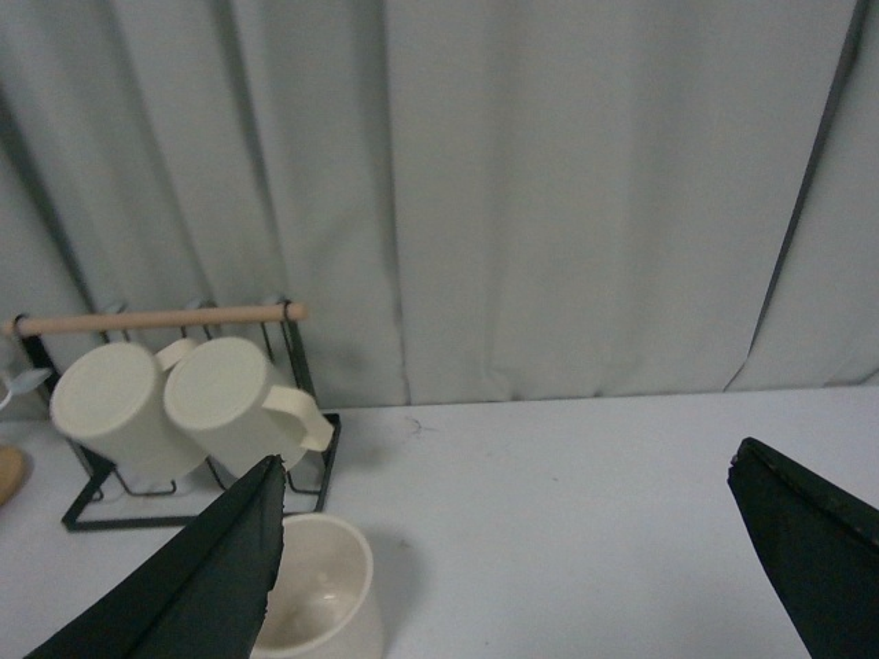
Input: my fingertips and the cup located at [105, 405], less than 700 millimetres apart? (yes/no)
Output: Yes.
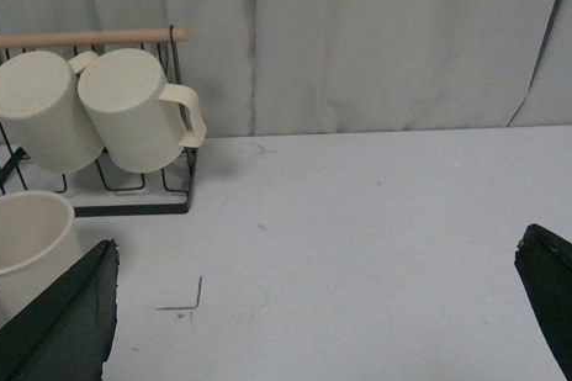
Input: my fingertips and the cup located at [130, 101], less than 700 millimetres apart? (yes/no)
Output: Yes.
